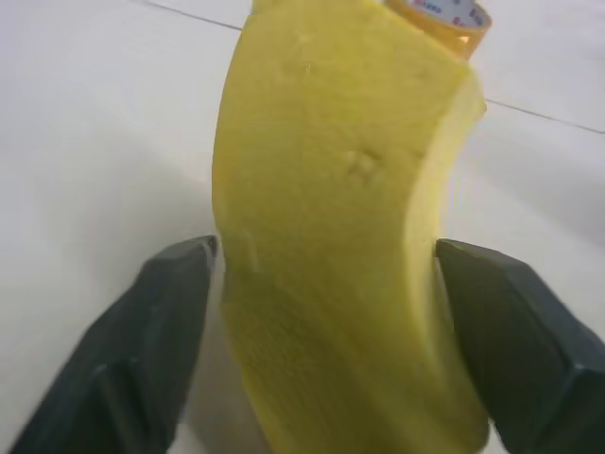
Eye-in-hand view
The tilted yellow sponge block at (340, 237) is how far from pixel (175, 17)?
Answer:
about 237 mm
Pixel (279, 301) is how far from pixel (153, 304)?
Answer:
about 26 mm
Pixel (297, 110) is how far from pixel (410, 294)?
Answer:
about 42 mm
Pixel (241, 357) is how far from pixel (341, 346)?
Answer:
about 28 mm
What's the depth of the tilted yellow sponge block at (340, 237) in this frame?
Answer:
about 71 mm
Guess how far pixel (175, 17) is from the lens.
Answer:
about 240 mm
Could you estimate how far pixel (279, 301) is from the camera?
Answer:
about 79 mm
